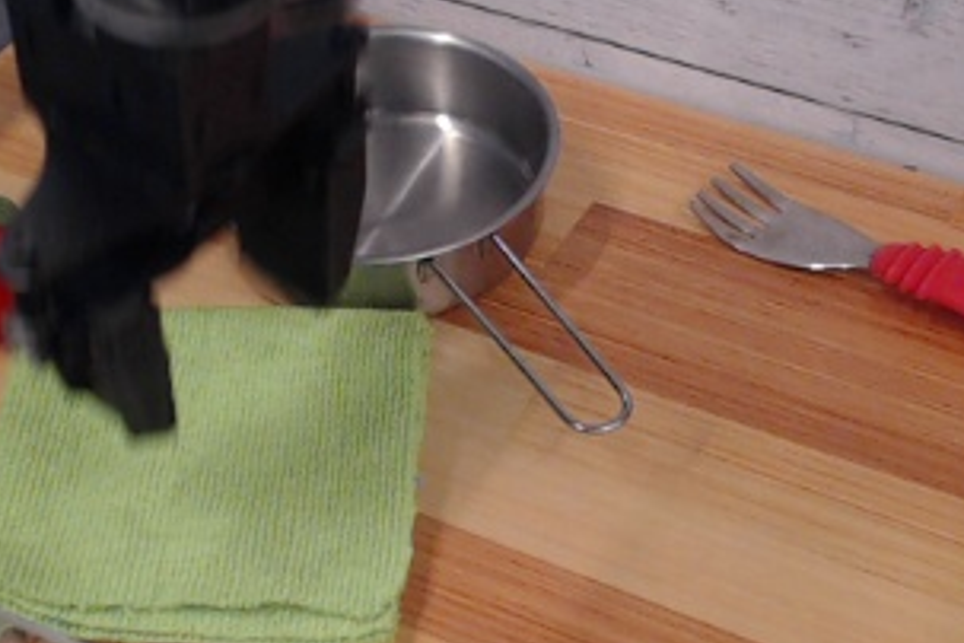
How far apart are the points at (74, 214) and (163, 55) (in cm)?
4.5
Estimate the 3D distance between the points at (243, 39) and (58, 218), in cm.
5.5
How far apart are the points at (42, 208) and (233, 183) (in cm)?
3.8
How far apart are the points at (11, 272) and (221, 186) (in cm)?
4.6
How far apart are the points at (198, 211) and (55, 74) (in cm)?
4.2
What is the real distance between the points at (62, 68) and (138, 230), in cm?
3.5
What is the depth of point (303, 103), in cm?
40.7
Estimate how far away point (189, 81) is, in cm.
36.3
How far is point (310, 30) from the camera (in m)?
0.42
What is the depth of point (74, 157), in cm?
38.9
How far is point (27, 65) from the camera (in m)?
0.39
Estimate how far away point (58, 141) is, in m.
0.39
